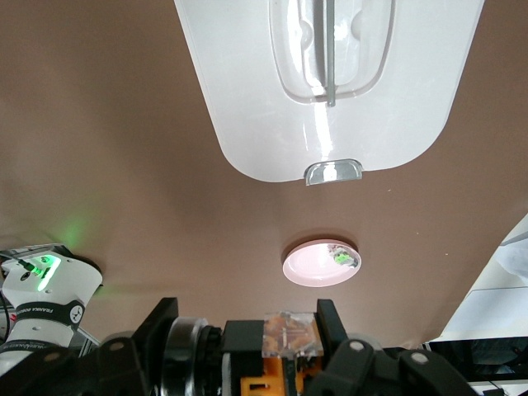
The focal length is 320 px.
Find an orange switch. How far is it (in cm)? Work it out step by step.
Position in the image: (288, 341)
Edges: (263, 335), (319, 335)
Size in pixels = 319 - 263 = 56 px
Physical size: about 2.3 cm
Distance from the camera = focal length * physical size / size in pixels = 320 * 2.3 / 56 = 13.1 cm
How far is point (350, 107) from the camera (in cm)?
30.6
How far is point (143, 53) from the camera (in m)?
0.412
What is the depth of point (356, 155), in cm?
34.6
